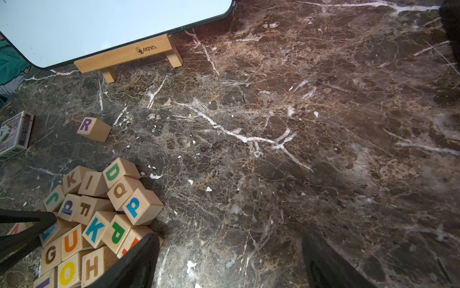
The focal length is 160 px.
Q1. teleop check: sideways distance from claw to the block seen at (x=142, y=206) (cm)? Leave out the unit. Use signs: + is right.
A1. -10.1

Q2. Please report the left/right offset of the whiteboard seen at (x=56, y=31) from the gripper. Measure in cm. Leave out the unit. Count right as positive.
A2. -29.4

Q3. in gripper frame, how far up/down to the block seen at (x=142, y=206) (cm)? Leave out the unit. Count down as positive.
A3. 5.4

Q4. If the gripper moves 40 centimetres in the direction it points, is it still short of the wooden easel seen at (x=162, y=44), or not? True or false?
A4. False

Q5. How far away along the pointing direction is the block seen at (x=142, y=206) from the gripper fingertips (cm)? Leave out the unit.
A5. 7.8

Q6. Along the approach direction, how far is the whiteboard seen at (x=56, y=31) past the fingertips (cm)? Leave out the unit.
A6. 26.2

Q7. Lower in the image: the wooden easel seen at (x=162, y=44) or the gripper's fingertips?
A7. The gripper's fingertips

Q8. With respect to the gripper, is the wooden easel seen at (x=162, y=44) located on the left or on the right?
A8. left

